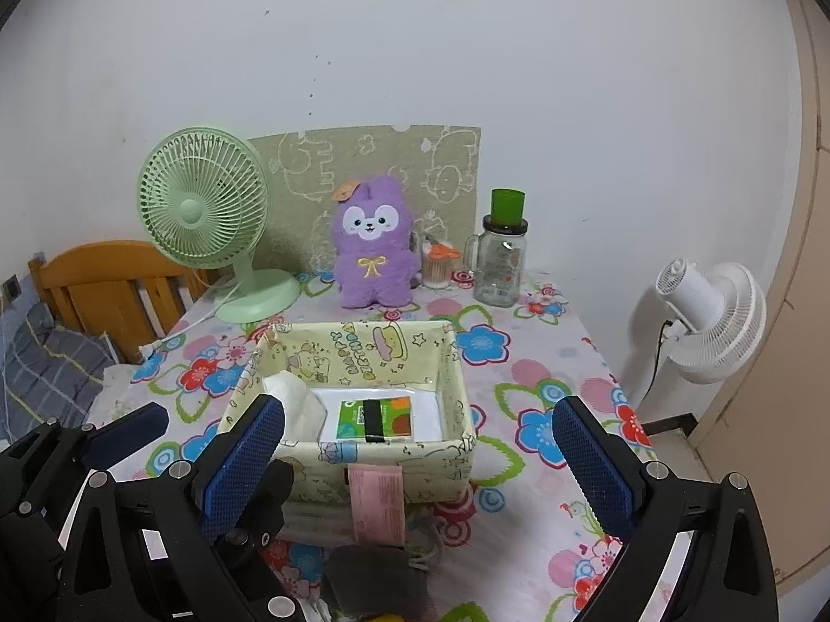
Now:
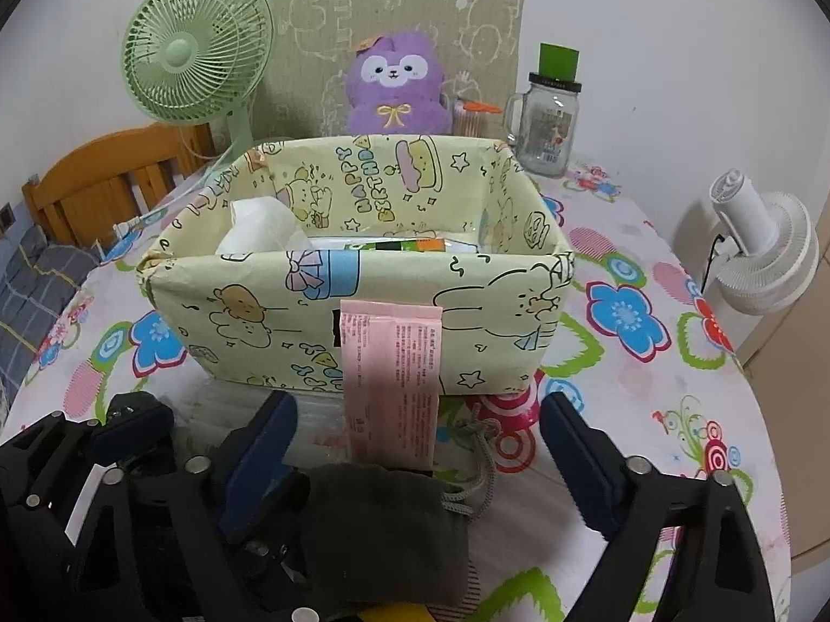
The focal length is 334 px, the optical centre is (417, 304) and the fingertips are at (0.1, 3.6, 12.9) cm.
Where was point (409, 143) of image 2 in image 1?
[382, 329]
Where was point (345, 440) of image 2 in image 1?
[353, 532]
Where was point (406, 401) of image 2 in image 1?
[386, 512]
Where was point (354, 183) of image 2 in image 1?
[345, 356]
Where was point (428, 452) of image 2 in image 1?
[401, 537]
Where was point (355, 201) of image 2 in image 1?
[346, 367]
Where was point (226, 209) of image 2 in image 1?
[259, 383]
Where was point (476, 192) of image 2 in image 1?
[432, 358]
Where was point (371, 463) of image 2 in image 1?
[369, 543]
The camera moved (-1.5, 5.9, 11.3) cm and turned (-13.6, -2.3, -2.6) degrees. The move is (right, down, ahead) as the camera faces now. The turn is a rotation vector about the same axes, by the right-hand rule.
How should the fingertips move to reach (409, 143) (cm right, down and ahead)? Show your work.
In image 1: (382, 329)
Lens distortion: too large to triangulate
Depth ≈ 22.0 cm
Right of the camera ≈ -0.6 cm
Down from the camera ≈ -11.6 cm
From the fingertips = (right, down, depth) - fingertips = (-0.6, -11.6, 22.0) - (0.1, 3.6, 12.9) = (-0.7, -15.2, 9.1) cm
If I closed now, would that point be between the fingertips? no
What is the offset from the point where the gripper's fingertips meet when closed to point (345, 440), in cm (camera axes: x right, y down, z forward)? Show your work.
In image 1: (353, 532)
Lens distortion: too large to triangulate
Depth ≈ 16.3 cm
Right of the camera ≈ -3.8 cm
Down from the camera ≈ 7.2 cm
From the fingertips = (right, down, depth) - fingertips = (-3.8, 7.2, 16.3) - (0.1, 3.6, 12.9) = (-3.9, 3.6, 3.4) cm
If I closed now, would that point be between the fingertips? no
